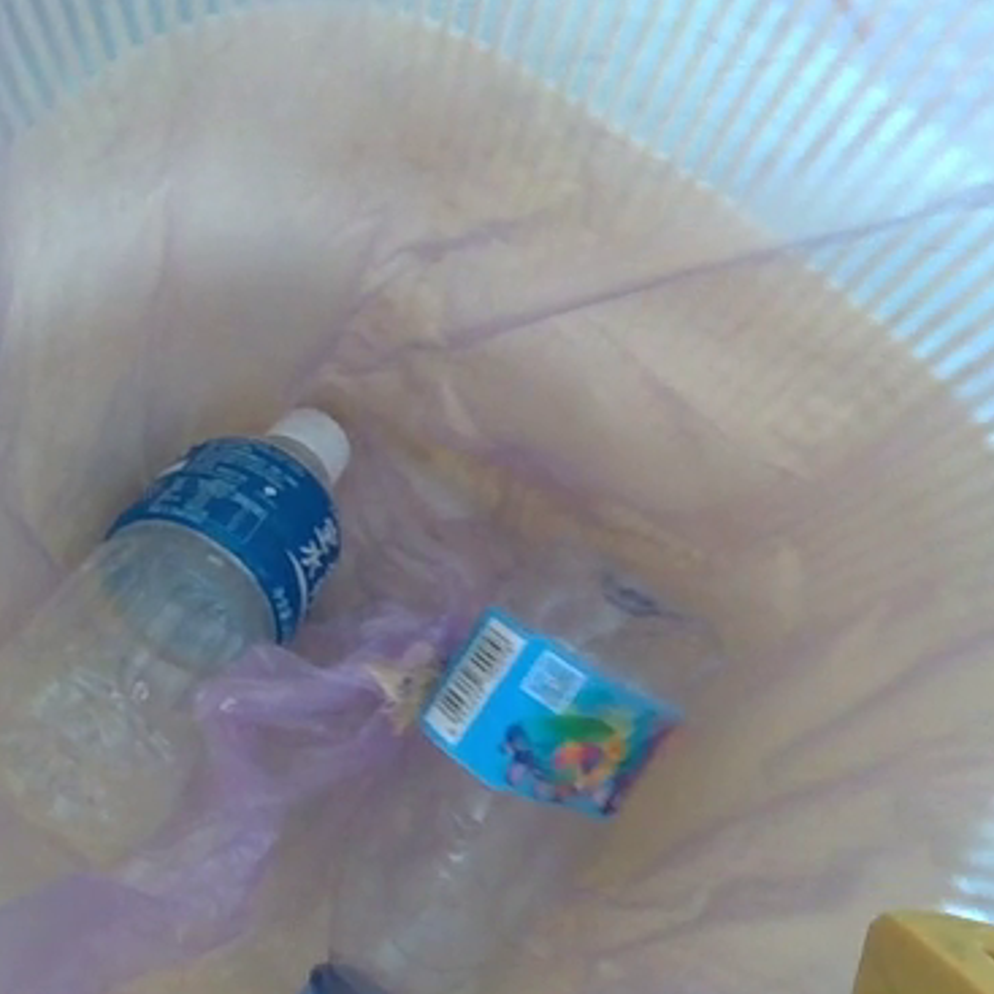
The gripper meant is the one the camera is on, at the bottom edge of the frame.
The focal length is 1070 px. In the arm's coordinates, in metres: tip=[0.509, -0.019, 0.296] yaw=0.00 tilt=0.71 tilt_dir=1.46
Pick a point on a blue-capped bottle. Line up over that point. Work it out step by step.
Blue-capped bottle: pixel (472, 835)
Going straight down, the gripper lands at: (347, 898)
Gap right in the picture ≈ 0.033 m
Gap up in the picture ≈ 0.016 m
Picture right, in the arm's axes = (cos(yaw), sin(yaw)) = (cos(0.00), sin(0.00)) = (1.000, 0.000)
Picture up, in the arm's axes = (-sin(yaw), cos(yaw)) = (0.000, 1.000)
Move = gap right · picture right + gap up · picture up = 0.033 · (1.000, 0.000) + 0.016 · (0.000, 1.000) = (0.033, 0.016) m
New position = tip + move = (0.509, -0.019) + (0.033, 0.016) = (0.542, -0.003) m
Distance to move = √(0.033² + 0.016²) = 0.037 m
Lined up before moving (within 0.02 m)? 0.037 ≥ 0.02, so no
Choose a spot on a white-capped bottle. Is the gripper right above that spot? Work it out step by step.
White-capped bottle: pixel (177, 618)
Going straight down, the gripper lands at: (347, 898)
Gap right in the picture ≈ -0.048 m
Gap up in the picture ≈ 0.077 m
Picture right, in the arm's axes = (cos(yaw), sin(yaw)) = (cos(0.00), sin(0.00)) = (1.000, 0.000)
Picture up, in the arm's axes = (-sin(yaw), cos(yaw)) = (0.000, 1.000)
Move = gap right · picture right + gap up · picture up = -0.048 · (1.000, 0.000) + 0.077 · (0.000, 1.000) = (-0.048, 0.077) m
New position = tip + move = (0.509, -0.019) + (-0.048, 0.077) = (0.461, 0.058) m
Distance to move = √((-0.048)² + 0.077²) = 0.091 m
Lined up (within 0.02 m)? 0.091 ≥ 0.02, so no
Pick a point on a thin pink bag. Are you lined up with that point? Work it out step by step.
Thin pink bag: pixel (215, 223)
Going straight down, the gripper lands at: (347, 898)
Gap right in the picture ≈ -0.034 m
Gap up in the picture ≈ 0.162 m
Picture right, in the arm's axes = (cos(yaw), sin(yaw)) = (cos(0.00), sin(0.00)) = (1.000, 0.000)
Picture up, in the arm's axes = (-sin(yaw), cos(yaw)) = (0.000, 1.000)
Move = gap right · picture right + gap up · picture up = -0.034 · (1.000, 0.000) + 0.162 · (0.000, 1.000) = (-0.034, 0.162) m
New position = tip + move = (0.509, -0.019) + (-0.034, 0.162) = (0.475, 0.143) m
Distance to move = √((-0.034)² + 0.162²) = 0.166 m
Lined up (within 0.02 m)? 0.166 ≥ 0.02, so no
